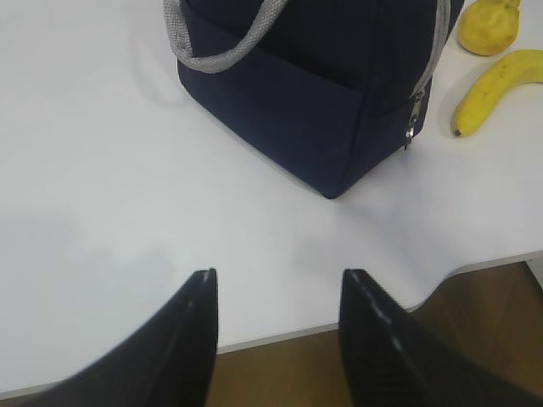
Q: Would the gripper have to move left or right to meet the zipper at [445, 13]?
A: right
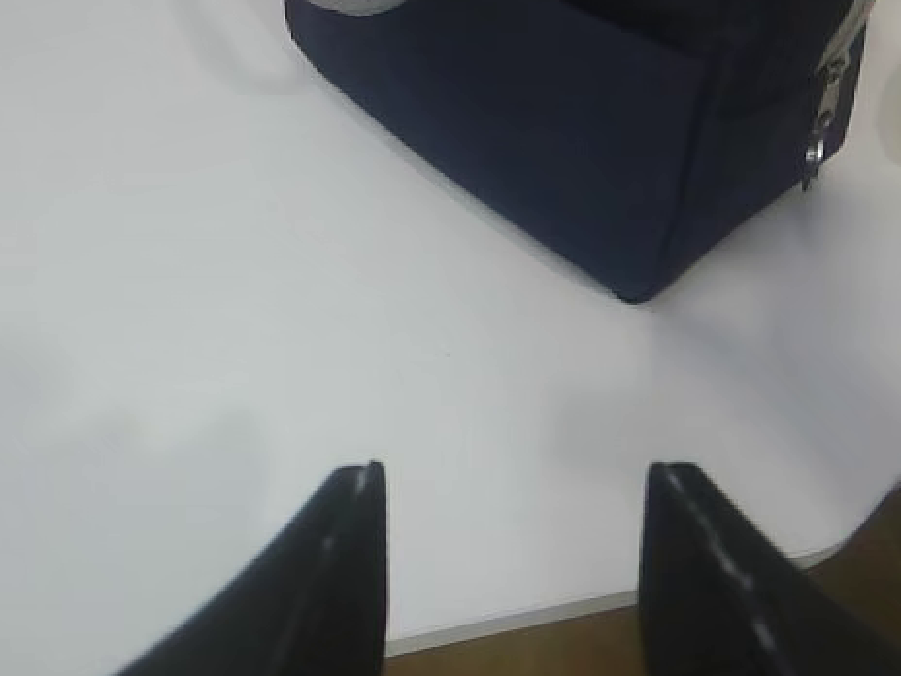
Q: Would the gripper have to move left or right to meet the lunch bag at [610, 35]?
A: right
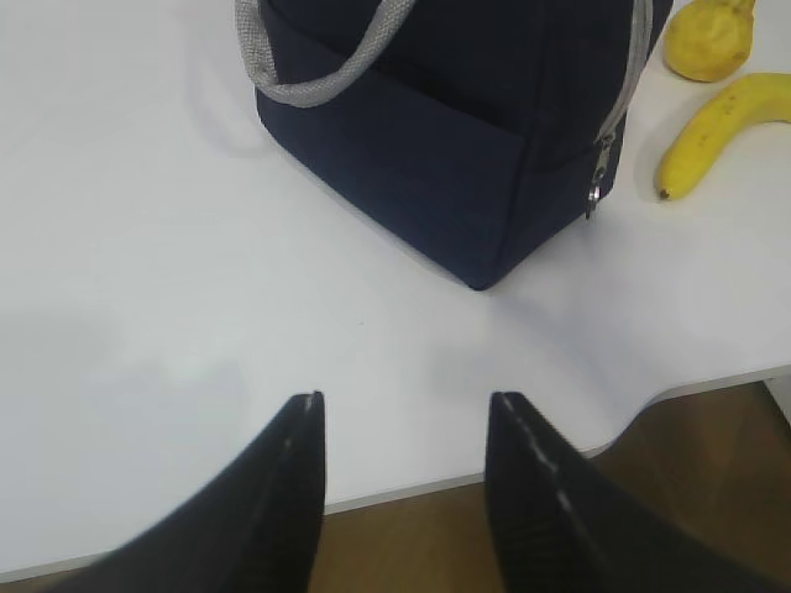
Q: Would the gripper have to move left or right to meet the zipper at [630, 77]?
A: right
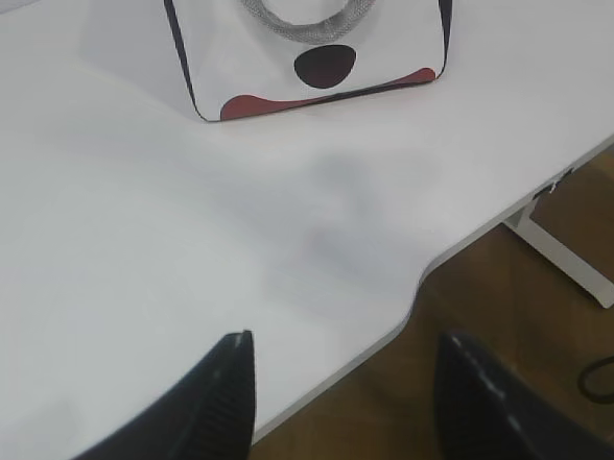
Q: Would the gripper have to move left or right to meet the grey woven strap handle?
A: left
